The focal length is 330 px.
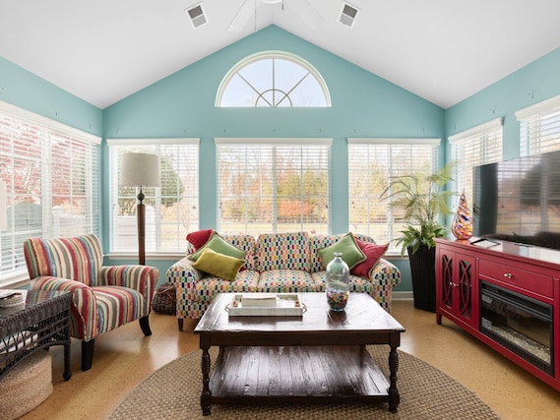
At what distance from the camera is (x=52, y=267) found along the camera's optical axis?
8.53 ft

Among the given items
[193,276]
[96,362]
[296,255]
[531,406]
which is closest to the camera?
[531,406]

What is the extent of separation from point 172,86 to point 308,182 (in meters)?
2.12

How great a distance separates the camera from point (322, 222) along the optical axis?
4.24 meters

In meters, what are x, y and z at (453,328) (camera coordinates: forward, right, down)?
(3.26, 1.68, 1.15)

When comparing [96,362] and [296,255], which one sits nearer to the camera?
[96,362]

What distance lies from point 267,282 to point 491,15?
115 inches

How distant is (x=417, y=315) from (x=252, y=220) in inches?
85.9

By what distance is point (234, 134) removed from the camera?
13.6 ft

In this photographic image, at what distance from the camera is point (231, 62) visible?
415 centimetres

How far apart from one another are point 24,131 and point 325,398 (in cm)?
332

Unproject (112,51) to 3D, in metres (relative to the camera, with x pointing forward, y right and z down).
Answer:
(3.20, -1.67, -1.58)

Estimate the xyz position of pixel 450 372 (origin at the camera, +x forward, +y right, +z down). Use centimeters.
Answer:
(240, 122, 116)

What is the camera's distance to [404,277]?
422cm

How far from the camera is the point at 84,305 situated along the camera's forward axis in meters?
2.27

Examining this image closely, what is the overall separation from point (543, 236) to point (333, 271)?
1.51 m

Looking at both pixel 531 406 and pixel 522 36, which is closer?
pixel 531 406

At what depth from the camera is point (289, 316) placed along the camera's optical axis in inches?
84.0

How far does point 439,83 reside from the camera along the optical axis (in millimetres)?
3809

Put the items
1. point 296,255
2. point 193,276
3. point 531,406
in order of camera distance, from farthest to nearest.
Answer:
point 296,255, point 193,276, point 531,406

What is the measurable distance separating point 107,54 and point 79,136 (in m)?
1.01

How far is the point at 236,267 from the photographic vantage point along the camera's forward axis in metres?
3.26
